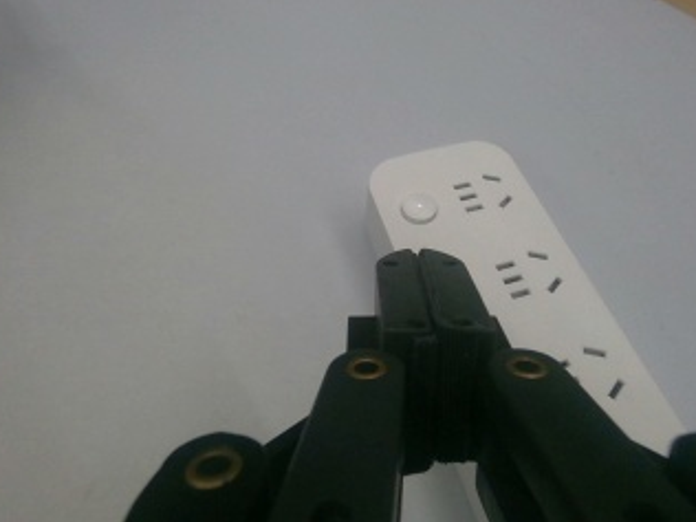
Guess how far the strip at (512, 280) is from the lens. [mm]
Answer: 177
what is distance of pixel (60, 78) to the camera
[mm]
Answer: 291
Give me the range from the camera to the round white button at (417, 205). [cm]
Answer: 19.3
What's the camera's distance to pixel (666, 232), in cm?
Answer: 22.6
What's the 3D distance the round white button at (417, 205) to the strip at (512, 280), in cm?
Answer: 4.7
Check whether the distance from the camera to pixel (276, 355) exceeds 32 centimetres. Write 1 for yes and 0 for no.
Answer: 0
